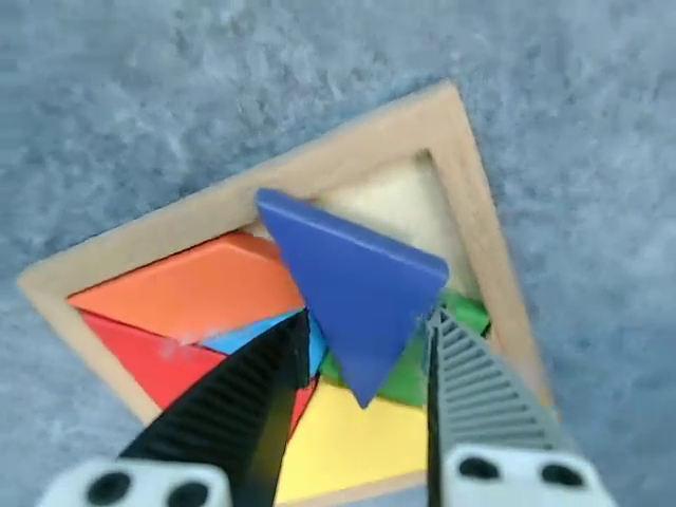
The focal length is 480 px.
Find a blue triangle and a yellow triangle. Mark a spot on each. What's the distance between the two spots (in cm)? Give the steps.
Blue triangle: at (367, 284), depth ~ 11.1 cm
Yellow triangle: at (343, 446), depth ~ 15.3 cm
Offset across the image ~ 5.5 cm
Depth offset = 15.3 - 11.1 = 4.2 cm
Straight-line distance = sqrt(offset across the image**2 + depth offset**2) = sqrt(5.5**2 + 4.2**2) = 6.9 cm
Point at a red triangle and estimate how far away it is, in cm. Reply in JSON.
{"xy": [165, 367], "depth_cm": 13.7}
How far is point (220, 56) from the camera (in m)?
0.104
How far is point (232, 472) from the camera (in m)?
0.080
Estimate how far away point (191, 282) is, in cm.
12.3
